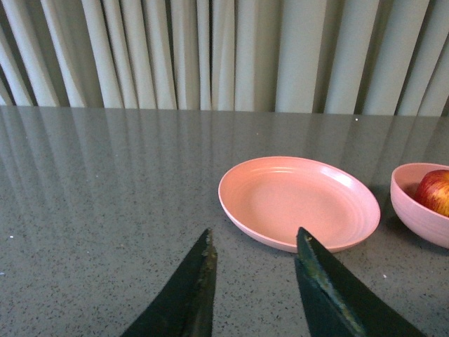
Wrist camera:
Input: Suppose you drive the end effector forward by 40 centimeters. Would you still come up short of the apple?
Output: No
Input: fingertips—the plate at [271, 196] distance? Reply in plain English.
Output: Roughly 29.2 centimeters.
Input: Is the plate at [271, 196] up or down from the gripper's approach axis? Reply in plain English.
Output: In gripper coordinates, pointing straight at the plate at [271, 196] requires the gripper to move down.
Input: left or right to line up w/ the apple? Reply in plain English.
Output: That's right.
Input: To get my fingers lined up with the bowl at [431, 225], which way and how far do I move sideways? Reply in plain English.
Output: Roughly 20.1 centimeters to the right for the bowl at [431, 225].
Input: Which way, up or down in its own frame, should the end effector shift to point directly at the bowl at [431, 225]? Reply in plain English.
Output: For pointing at the bowl at [431, 225], the required vertical shift in the gripper frame is down.
